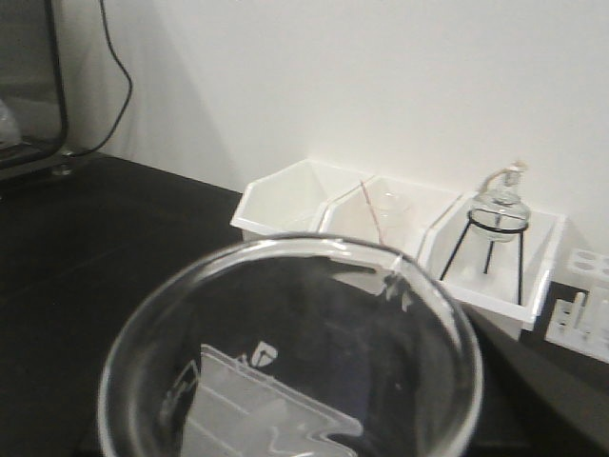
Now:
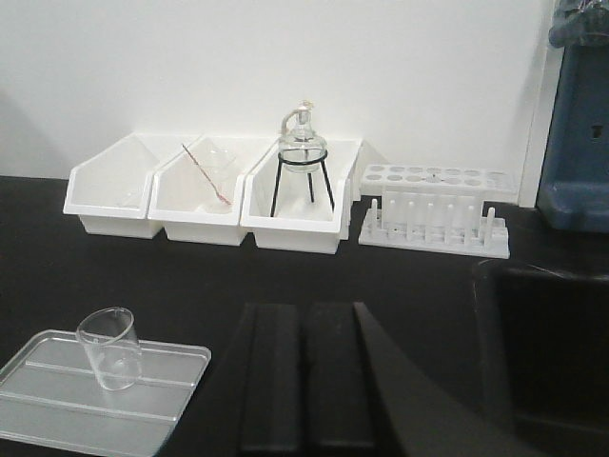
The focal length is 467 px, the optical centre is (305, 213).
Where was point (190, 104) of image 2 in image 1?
[373, 141]
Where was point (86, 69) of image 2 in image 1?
[280, 90]
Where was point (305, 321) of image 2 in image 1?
on the gripper
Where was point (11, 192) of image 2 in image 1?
[183, 192]
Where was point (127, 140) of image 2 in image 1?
[301, 165]
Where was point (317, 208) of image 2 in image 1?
[490, 283]
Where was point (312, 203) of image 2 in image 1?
[485, 274]
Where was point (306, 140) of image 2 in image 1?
[508, 205]
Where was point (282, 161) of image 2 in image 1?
[471, 221]
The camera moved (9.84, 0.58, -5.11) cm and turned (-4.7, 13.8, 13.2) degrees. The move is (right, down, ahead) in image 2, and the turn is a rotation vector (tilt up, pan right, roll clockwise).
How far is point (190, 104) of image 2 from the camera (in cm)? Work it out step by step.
Match in image 1: (373, 141)
Lens distortion: small
With the camera's turn undone = (373, 141) rotated by (4.7, -13.8, -13.2) degrees = (238, 101)
Parallax in x = 238 - 190 = 48 px
Pixels from centre = 238 - 305 = -67 px
Depth = (focal length * move right - pixels from centre * move ahead) / parallax = (467 * 9.84 - (-67) * (-5.11)) / 48 = (4595.28 - 342.37) / 48 = 4252.91 / 48 = 88.6 cm
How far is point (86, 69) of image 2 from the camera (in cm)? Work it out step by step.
Match in image 1: (280, 90)
Lens distortion: small
With the camera's turn undone = (280, 90) rotated by (4.7, -13.8, -13.2) degrees = (127, 64)
Parallax in x = 127 - 86 = 41 px
Pixels from centre = 127 - 305 = -178 px
Depth = (focal length * move right - pixels from centre * move ahead) / parallax = (467 * 9.84 - (-178) * (-5.11)) / 41 = (4595.28 - 909.58) / 41 = 3685.7 / 41 = 89.9 cm
